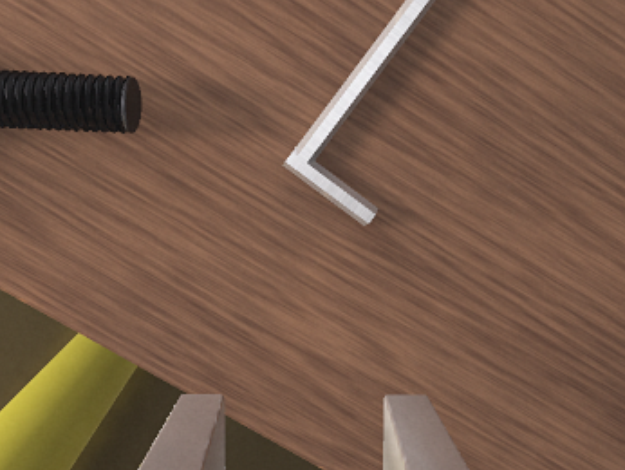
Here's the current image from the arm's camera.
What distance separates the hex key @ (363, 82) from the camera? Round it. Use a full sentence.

The camera is separated from the hex key @ (363, 82) by 16 cm.

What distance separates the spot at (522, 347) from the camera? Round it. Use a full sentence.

The camera is separated from the spot at (522, 347) by 18 cm.

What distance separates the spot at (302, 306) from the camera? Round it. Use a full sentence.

The camera is separated from the spot at (302, 306) by 18 cm.

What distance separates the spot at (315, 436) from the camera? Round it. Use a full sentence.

The camera is separated from the spot at (315, 436) by 19 cm.

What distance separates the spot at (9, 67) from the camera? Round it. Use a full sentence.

The camera is separated from the spot at (9, 67) by 16 cm.

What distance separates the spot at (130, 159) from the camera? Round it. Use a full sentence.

The camera is separated from the spot at (130, 159) by 17 cm.

